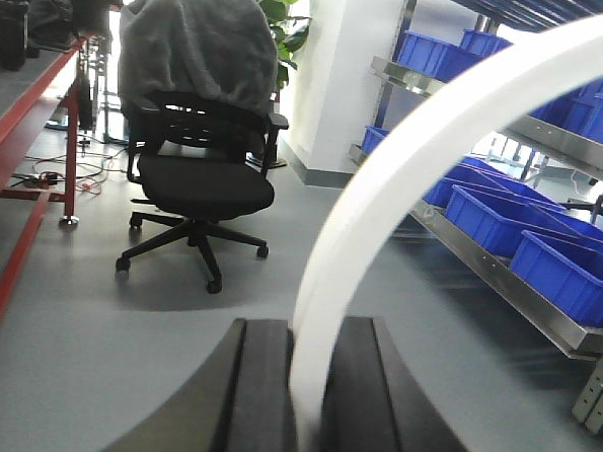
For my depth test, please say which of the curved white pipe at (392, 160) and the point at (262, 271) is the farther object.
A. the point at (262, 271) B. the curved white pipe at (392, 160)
A
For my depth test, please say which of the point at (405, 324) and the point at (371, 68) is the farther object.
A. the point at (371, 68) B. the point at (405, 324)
A
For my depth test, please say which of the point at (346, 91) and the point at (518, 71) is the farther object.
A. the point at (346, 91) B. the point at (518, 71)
A
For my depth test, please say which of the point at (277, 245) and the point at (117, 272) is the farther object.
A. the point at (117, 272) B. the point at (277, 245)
B
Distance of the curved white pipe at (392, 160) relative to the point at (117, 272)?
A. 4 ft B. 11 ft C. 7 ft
C
